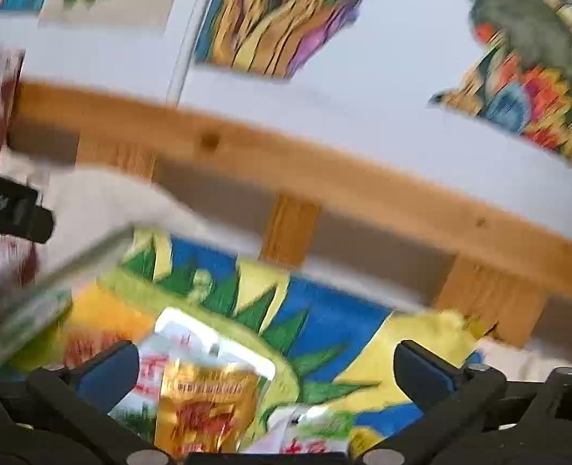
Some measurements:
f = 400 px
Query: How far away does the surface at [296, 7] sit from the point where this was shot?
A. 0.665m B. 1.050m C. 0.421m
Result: C.
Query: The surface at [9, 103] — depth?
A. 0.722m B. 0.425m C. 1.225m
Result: B.
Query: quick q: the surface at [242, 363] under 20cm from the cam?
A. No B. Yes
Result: A.
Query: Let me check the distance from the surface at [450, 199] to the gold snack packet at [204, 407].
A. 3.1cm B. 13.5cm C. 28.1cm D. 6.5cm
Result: C.
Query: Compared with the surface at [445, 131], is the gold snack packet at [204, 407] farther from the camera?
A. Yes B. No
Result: B.
